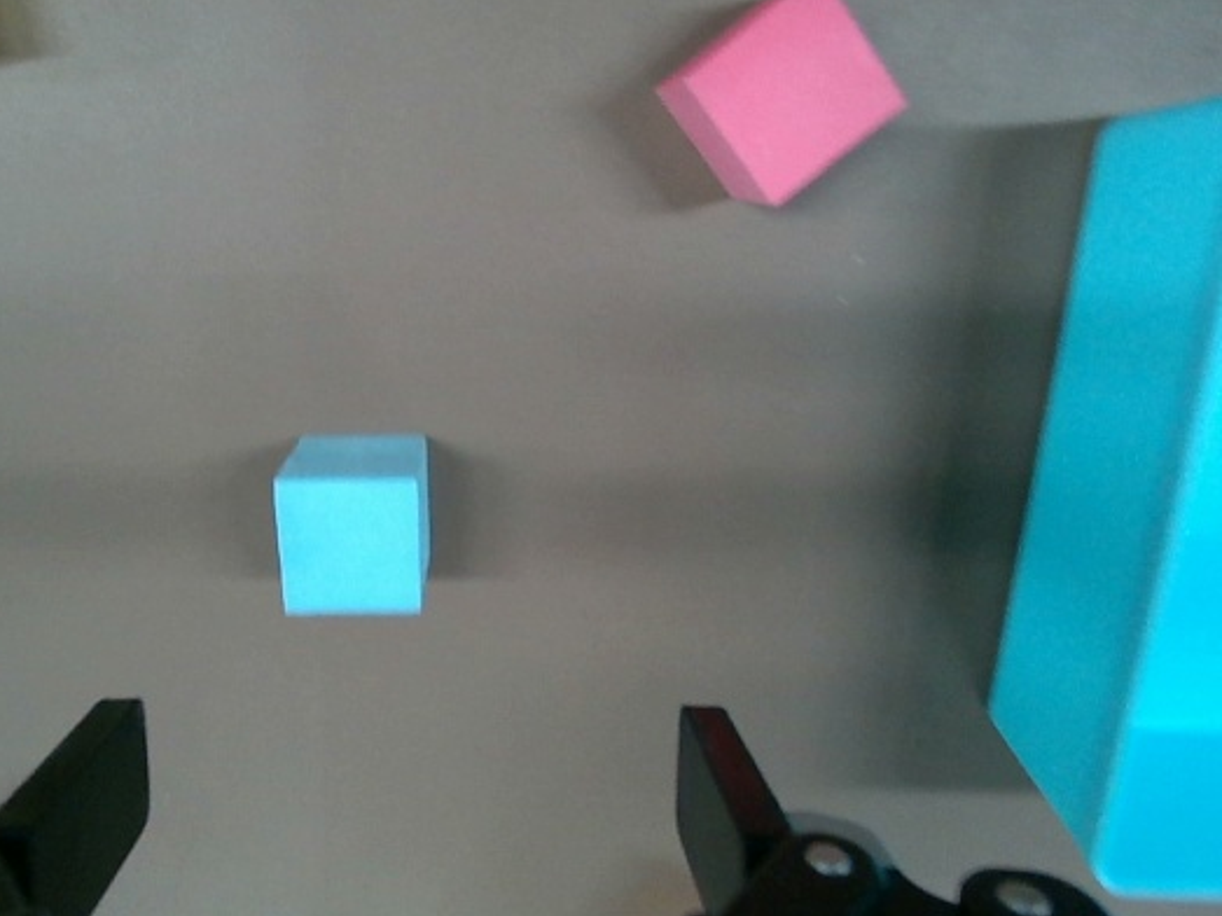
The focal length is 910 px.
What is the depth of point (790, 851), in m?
0.106
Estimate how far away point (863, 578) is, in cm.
44.4
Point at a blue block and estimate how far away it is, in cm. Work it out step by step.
Position in the image: (1106, 706)
Endpoints: (1106, 129), (1106, 882)
Apparent span = 882 - 129 = 753 px
Actual span ≈ 31.5 cm
Depth = focal length × actual span / apparent span = 910 × 31.5 / 753 = 38.1 cm
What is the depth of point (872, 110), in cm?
33.4
